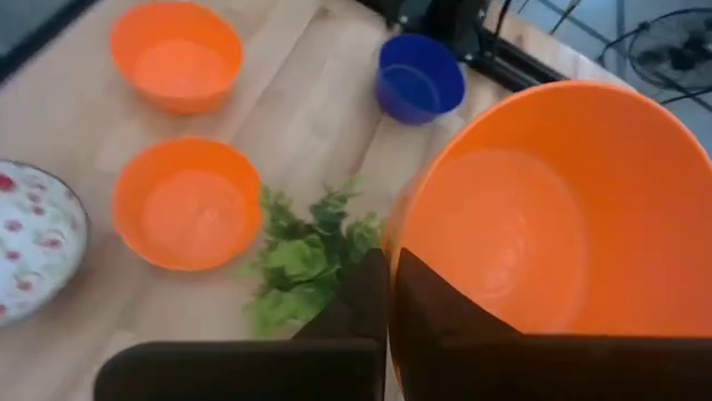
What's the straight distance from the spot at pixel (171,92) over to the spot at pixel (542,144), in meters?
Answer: The segment joining the spot at pixel (171,92) and the spot at pixel (542,144) has a length of 0.359 meters.
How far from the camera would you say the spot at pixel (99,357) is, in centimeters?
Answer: The depth of the spot at pixel (99,357) is 27.9 centimeters.
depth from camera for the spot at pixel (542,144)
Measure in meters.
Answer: The spot at pixel (542,144) is at a depth of 0.146 meters.
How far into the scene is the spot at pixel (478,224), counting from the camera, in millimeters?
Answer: The z-distance from the camera to the spot at pixel (478,224) is 151 millimeters.
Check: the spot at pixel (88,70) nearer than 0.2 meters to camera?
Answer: No.
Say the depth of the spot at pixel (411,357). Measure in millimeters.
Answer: The range from the camera to the spot at pixel (411,357) is 76 millimeters.
